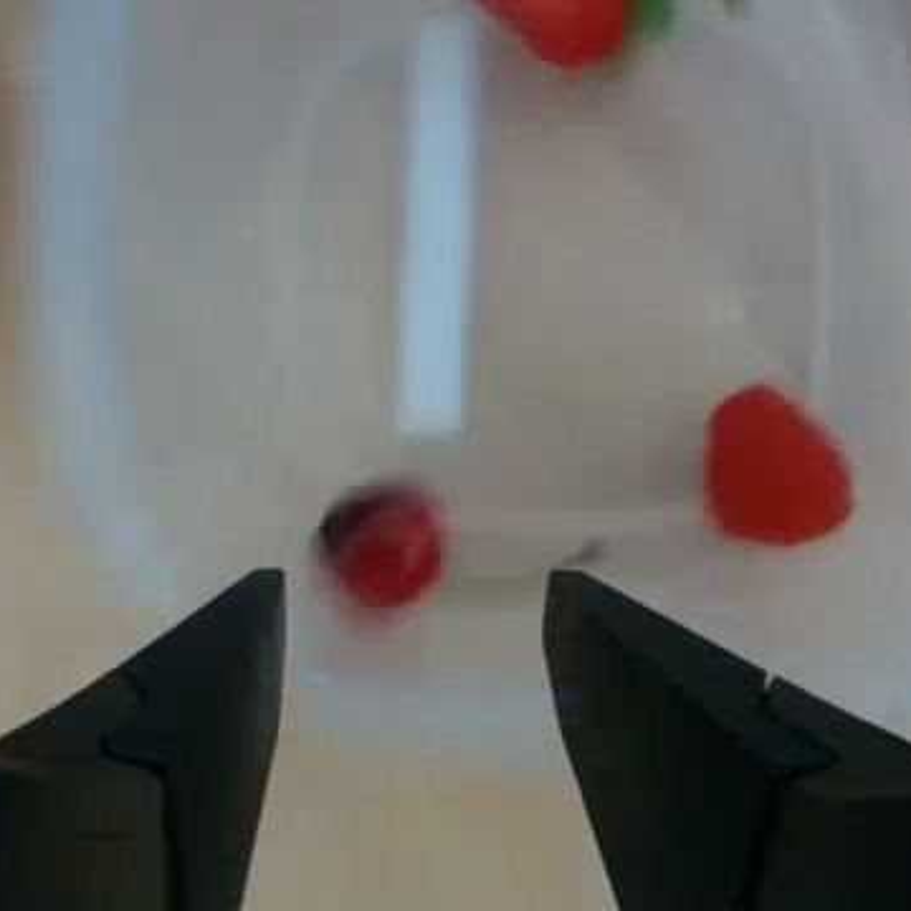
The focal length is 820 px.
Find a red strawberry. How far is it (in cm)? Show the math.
Pixel: (780, 502)
Edges: (778, 390), (778, 545)
Size in the image = 545 − 390 = 155 px
True size ≈ 2.8 cm
Depth = focal length × true size ÷ size in the image = 820 × 2.8 ÷ 155 = 14.8 cm
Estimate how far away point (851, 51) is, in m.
0.156
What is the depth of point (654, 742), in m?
0.076
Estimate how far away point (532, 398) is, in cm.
15.6
